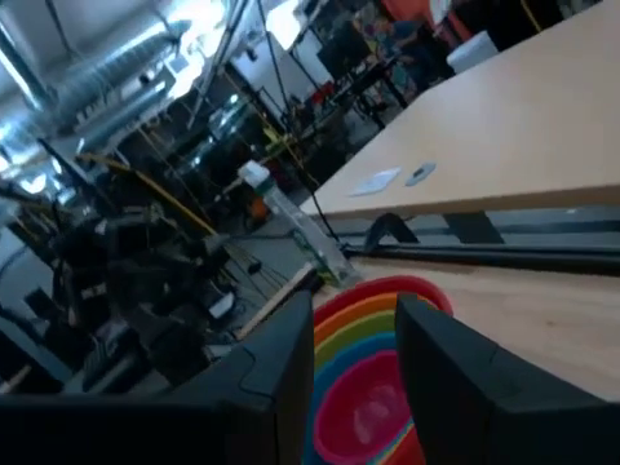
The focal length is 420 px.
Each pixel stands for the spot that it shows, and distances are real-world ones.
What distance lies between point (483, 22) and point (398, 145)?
182.3 cm

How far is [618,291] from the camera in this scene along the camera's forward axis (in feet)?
1.16

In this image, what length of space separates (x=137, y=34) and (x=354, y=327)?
132.64 inches

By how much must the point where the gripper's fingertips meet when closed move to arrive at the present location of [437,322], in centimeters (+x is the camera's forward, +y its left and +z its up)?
(-2.5, -1.3, 0.1)

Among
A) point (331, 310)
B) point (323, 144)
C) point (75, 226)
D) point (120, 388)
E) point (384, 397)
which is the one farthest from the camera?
point (323, 144)

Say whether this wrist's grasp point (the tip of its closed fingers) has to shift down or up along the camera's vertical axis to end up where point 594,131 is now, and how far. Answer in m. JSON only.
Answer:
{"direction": "up", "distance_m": 0.144}

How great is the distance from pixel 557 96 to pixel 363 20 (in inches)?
122.38

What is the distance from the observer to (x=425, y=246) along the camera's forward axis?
62.0cm

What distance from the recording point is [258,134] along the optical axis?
3.98 metres

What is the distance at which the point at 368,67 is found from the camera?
332.0 centimetres

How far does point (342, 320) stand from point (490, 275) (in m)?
0.19

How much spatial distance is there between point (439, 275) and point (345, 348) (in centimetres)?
19.9

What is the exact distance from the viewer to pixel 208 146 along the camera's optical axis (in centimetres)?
388.5

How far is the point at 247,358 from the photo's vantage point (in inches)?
2.67

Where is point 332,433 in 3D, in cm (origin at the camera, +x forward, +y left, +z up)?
(37.4, -2.0, -18.0)

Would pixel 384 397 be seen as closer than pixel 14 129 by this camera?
Yes

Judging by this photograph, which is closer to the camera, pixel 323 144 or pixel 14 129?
pixel 14 129

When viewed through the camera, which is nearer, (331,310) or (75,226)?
(331,310)

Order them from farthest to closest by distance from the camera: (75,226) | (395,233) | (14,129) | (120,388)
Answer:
(14,129) > (120,388) > (395,233) > (75,226)

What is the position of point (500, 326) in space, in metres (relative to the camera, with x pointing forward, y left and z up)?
(0.415, -0.191, -0.094)

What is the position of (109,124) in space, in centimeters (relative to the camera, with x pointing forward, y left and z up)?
(334.0, 159.5, 85.7)

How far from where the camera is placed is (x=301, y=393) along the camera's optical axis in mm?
69

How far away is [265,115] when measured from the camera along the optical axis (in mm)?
3966

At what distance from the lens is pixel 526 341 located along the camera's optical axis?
0.38 meters

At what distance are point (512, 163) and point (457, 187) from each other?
3.39 inches

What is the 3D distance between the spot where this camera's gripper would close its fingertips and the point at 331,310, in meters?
0.36

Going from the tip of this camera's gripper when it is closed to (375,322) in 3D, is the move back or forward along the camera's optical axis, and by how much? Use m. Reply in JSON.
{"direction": "forward", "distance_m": 0.308}
